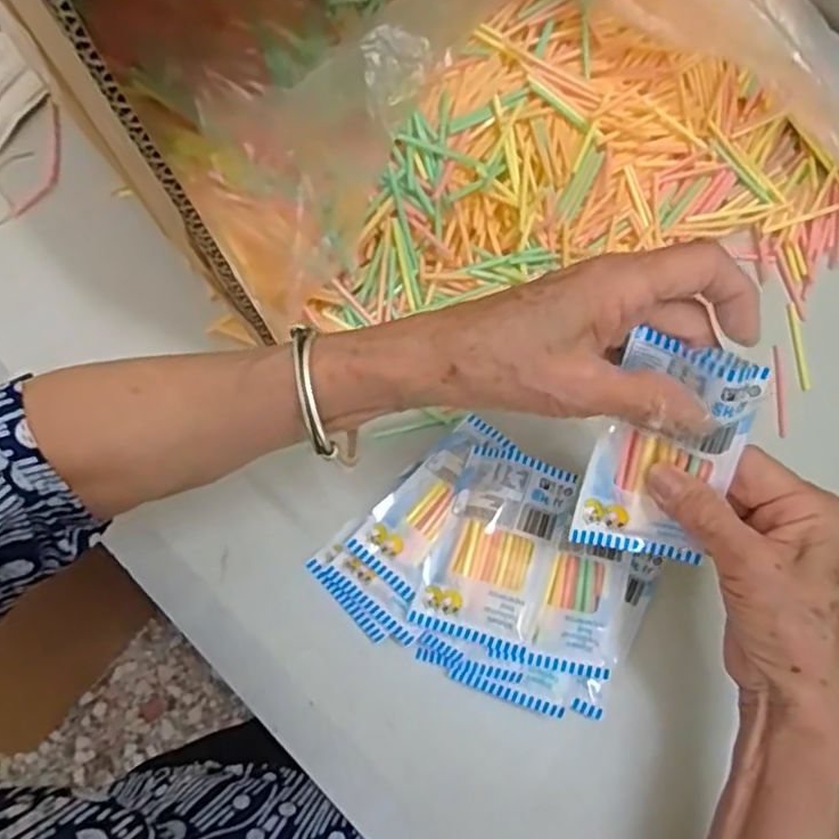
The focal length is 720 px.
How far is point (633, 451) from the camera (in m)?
0.309
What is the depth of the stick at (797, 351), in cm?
46.2
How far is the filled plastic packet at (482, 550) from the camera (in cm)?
38.5
